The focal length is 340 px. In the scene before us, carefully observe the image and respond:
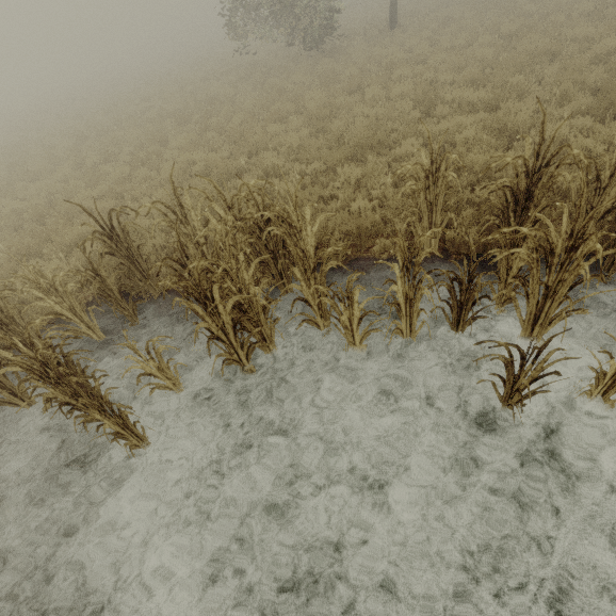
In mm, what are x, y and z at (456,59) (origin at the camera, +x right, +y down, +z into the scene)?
(4658, -7819, 10948)

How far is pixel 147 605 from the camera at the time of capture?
3.12 m

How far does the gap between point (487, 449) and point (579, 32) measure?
12.7m

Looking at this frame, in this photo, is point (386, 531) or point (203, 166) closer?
point (386, 531)

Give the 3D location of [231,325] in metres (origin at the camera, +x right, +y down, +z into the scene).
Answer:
(-0.91, 0.21, 4.02)

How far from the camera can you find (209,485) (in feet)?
12.4

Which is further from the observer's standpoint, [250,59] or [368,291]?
[250,59]

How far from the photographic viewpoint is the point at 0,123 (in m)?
29.0

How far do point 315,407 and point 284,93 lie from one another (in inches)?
539

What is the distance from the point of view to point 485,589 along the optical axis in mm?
2804

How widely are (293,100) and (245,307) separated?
11897 millimetres

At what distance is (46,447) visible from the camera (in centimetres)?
452

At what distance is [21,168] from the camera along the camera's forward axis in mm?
14261

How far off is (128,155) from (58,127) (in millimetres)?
11953

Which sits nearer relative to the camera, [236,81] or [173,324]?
[173,324]

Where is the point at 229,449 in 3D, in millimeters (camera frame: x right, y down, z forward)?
(-939, 1686, 4024)

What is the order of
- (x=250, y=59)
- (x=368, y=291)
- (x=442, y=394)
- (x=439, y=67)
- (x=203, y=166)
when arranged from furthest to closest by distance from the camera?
(x=250, y=59) → (x=439, y=67) → (x=203, y=166) → (x=368, y=291) → (x=442, y=394)

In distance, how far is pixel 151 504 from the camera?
375 centimetres

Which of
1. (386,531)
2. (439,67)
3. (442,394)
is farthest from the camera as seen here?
(439,67)

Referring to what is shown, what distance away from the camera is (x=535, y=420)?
3.60 metres

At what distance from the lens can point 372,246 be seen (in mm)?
5956

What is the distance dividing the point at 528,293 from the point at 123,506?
16.4ft
